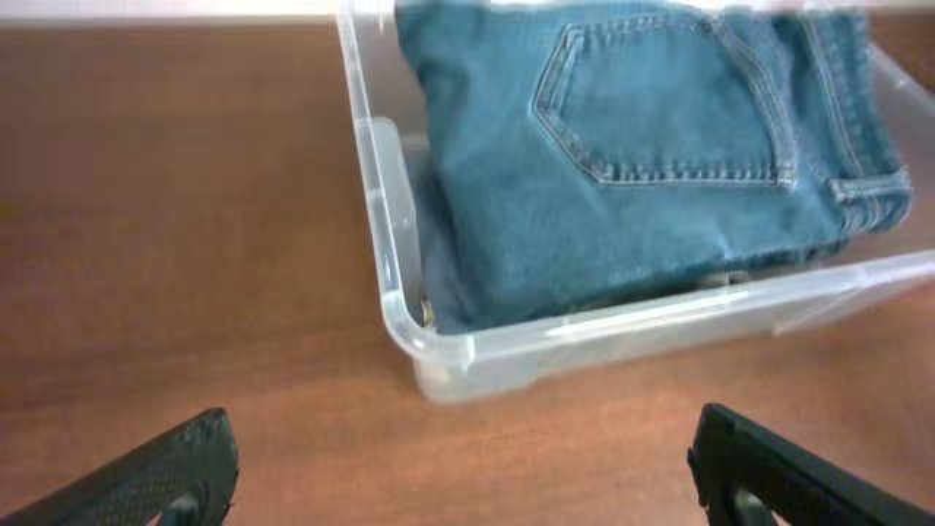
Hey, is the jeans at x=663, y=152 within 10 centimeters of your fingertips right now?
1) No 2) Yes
1
